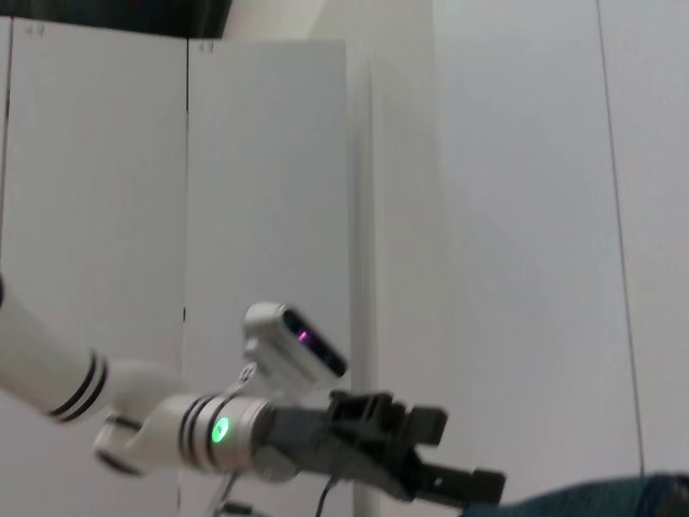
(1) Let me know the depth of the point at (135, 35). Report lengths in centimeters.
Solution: approx. 151.7 cm
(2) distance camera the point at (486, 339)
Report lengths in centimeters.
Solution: approx. 93.6 cm
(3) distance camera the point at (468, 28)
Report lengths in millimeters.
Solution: approx. 995 mm
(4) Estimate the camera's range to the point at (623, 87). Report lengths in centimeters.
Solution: approx. 69.8 cm
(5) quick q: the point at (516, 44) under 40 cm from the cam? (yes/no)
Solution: no
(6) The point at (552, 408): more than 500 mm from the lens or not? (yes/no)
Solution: yes
